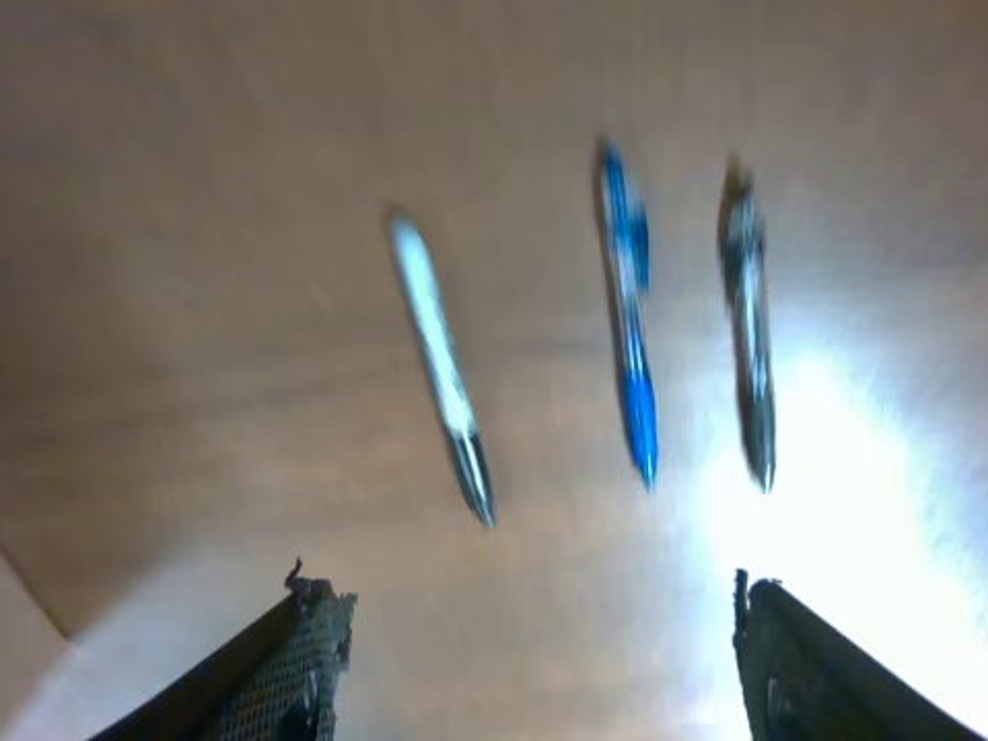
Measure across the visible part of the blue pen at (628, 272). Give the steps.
Actual span ≈ 14.1 cm
Edge pixels: (621, 158), (642, 478)
Span in pixels = √((642 − 621)² + (478 − 158)²) = 321 px
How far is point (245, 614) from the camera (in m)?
0.33
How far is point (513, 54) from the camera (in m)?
0.24
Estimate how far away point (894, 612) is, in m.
0.35
